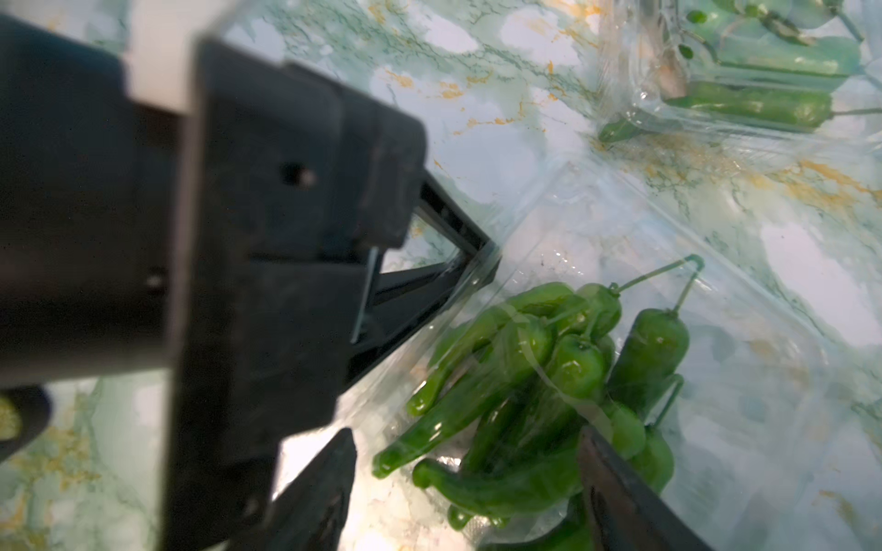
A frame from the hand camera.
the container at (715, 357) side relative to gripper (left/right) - right
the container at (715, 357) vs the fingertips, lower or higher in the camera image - higher
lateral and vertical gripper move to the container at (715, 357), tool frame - right 14.8 cm and down 3.5 cm
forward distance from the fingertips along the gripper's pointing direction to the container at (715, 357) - 7.8 cm
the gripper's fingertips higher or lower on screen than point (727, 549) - higher
